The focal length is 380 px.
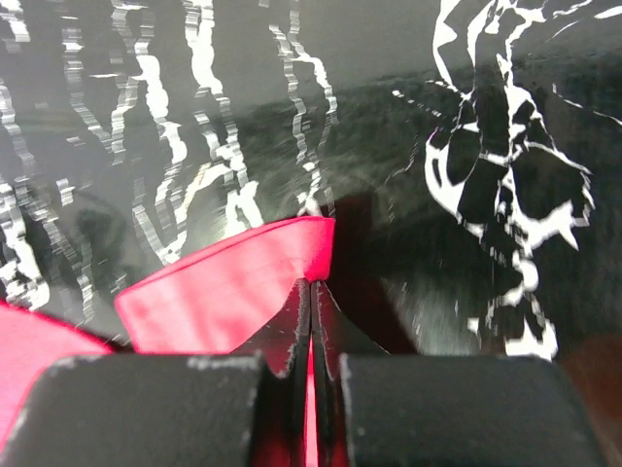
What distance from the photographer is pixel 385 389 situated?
0.106ft

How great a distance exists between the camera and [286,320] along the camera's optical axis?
0.10 m

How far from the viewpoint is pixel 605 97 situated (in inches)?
4.42

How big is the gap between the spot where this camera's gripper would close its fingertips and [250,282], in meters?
0.04

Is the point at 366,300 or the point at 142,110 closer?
the point at 366,300

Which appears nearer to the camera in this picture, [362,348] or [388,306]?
[362,348]

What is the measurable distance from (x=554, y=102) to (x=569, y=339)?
0.268 ft

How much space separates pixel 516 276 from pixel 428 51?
0.280 feet

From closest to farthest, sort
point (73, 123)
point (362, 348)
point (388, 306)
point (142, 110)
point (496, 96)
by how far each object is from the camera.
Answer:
point (362, 348)
point (496, 96)
point (388, 306)
point (142, 110)
point (73, 123)

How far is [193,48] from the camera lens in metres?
0.17

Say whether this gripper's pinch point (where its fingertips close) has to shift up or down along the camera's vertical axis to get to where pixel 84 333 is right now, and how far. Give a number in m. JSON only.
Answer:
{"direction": "down", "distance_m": 0.049}

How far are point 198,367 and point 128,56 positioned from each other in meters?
0.20

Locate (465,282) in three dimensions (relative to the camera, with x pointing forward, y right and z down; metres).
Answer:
(0.145, 0.057, 0.017)

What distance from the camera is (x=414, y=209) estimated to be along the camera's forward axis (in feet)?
0.48

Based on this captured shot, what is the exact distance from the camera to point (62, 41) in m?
0.20

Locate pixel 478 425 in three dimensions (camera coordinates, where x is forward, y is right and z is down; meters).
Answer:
(0.030, 0.013, 0.015)

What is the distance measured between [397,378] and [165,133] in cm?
18.6

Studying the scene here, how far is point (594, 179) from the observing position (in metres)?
0.12

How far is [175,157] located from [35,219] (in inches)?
5.57

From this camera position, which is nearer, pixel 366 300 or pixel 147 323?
pixel 366 300

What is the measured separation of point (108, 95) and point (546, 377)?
8.90 inches

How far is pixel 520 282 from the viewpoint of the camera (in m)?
0.14

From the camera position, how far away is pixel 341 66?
14.3 centimetres

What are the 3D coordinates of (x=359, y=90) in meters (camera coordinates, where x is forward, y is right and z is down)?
(0.143, 0.017, -0.055)

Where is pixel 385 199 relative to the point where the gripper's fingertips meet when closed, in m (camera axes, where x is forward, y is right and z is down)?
(0.001, 0.029, -0.034)

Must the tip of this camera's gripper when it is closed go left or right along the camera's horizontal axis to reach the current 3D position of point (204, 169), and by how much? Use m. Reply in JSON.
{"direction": "left", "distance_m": 0.052}

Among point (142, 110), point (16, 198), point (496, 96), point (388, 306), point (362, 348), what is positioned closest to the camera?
point (362, 348)
